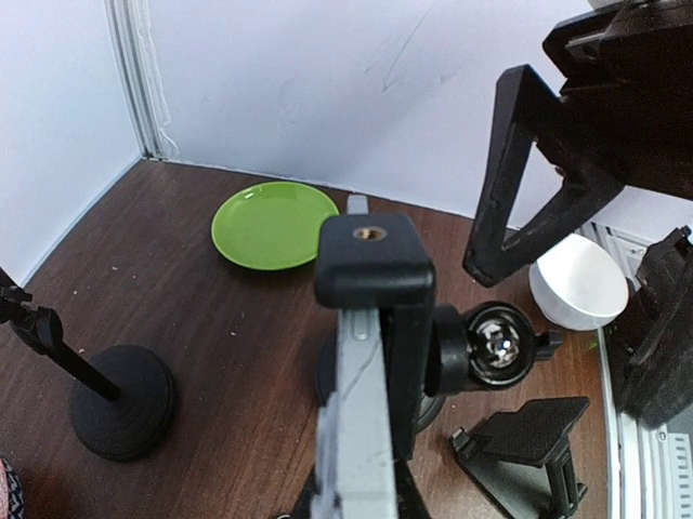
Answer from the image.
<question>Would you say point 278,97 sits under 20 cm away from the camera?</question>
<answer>no</answer>
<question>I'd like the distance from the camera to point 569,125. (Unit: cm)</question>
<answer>I'd estimate 11.1 cm.</answer>
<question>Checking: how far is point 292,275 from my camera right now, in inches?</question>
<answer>I'd say 15.2 in.</answer>
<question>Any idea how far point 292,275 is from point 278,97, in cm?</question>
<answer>27.3 cm or so.</answer>
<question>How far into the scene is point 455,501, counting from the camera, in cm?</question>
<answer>Point 455,501 sits about 24.6 cm away.</answer>
